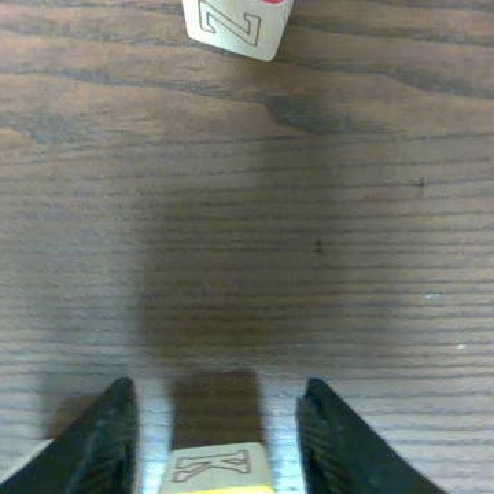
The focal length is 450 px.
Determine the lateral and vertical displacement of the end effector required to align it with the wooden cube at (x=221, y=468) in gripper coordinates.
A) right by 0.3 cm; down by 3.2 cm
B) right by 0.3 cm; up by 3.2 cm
A)

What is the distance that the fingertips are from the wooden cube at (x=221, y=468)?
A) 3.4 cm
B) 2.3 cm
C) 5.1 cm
A)

